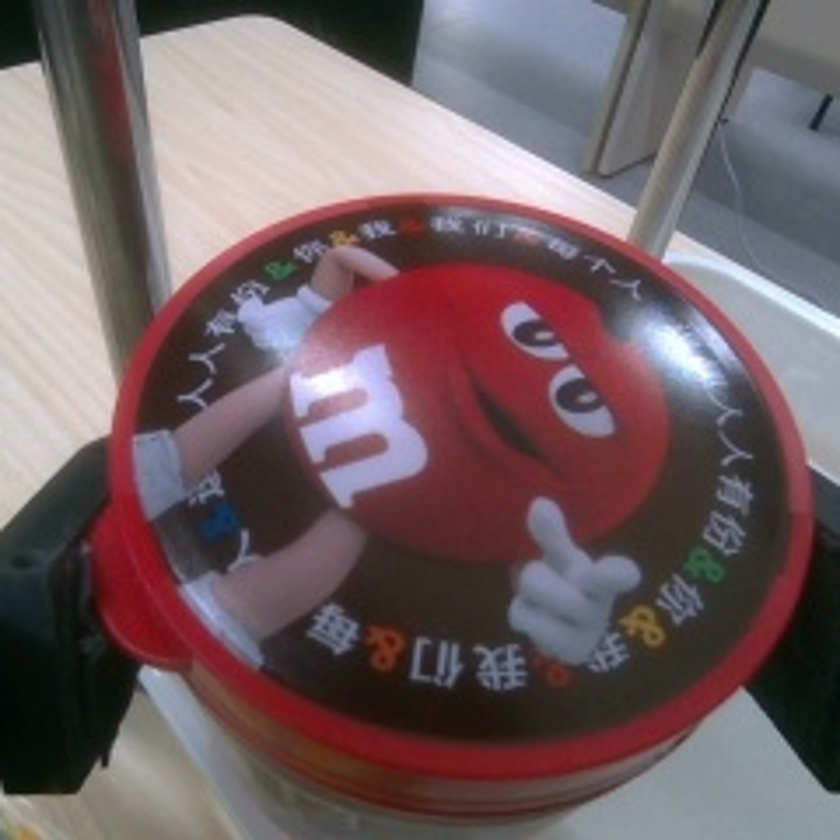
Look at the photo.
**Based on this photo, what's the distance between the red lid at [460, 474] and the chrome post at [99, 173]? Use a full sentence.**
The chrome post lies at a distance from the red lid of about 2.6 in.

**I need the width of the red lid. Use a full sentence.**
The red lid has a width of 2.5 in.

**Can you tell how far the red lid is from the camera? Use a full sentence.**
The distance from the camera to the red lid is 2.8 in.

